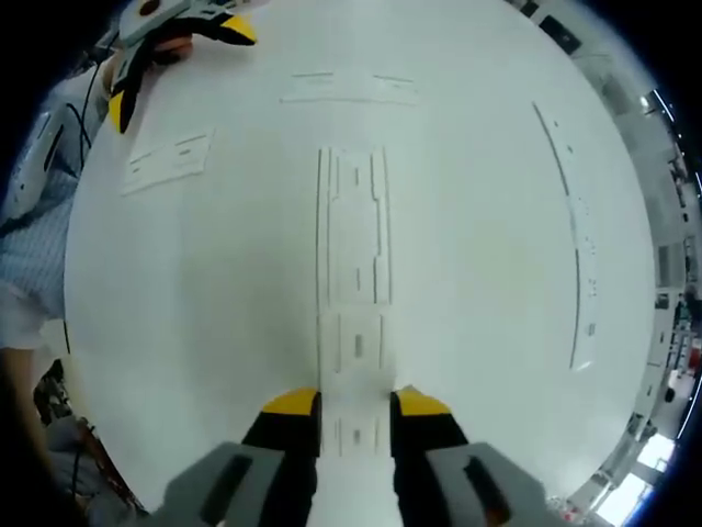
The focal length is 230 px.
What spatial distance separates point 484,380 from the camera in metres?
0.131

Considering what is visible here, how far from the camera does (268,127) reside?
0.124 meters

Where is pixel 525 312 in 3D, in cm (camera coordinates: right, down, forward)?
(12.7, 2.3, 13.5)

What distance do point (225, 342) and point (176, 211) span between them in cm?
9.5

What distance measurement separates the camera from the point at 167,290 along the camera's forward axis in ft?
0.382

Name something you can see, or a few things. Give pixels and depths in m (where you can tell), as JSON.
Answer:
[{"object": "long strip", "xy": [577, 236]}, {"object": "white socket holder cover", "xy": [355, 351], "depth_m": 0.120}, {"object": "long white socket holder", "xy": [354, 228], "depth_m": 0.126}, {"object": "white table", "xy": [219, 329], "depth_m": 0.119}]

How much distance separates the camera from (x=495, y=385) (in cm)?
13.2

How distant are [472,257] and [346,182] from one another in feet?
0.295

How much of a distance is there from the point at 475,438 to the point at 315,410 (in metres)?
0.140

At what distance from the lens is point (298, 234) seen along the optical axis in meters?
0.124

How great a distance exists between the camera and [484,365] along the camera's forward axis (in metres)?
0.132

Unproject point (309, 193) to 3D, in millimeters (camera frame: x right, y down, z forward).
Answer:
(-25, -50, 125)

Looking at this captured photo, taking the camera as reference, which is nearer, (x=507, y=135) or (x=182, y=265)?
(x=182, y=265)

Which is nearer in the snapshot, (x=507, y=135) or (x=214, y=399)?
(x=214, y=399)

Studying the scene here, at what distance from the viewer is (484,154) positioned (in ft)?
0.444

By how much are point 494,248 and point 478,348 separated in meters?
0.067

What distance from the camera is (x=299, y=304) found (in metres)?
0.124
